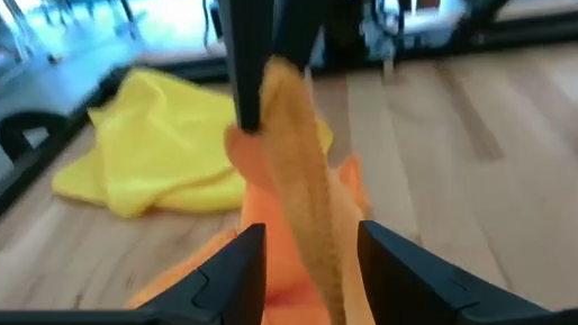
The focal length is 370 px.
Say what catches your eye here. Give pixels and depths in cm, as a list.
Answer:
- narrow ridge [306, 193]: 9.5 cm

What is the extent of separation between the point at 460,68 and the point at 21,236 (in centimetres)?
52.0

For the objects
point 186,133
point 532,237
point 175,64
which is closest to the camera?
point 532,237

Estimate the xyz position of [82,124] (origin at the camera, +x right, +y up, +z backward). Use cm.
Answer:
(-28.3, 5.2, -48.8)

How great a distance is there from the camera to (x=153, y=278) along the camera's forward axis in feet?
0.892

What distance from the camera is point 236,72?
85 millimetres

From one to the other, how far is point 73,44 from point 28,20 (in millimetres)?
1177

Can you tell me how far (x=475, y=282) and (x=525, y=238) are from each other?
0.228m

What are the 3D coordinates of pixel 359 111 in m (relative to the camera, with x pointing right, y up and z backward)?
(0.079, 0.057, -0.415)

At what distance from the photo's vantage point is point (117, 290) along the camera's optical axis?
0.267 m

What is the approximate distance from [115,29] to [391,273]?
4607mm

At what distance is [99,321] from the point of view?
3.4cm

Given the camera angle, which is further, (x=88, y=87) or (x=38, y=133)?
(x=88, y=87)

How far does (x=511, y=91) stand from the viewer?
1.320 feet

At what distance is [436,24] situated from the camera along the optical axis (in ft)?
1.756

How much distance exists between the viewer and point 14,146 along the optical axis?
0.463 meters

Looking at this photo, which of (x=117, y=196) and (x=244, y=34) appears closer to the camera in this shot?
(x=244, y=34)

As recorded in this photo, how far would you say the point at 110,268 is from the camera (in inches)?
11.24
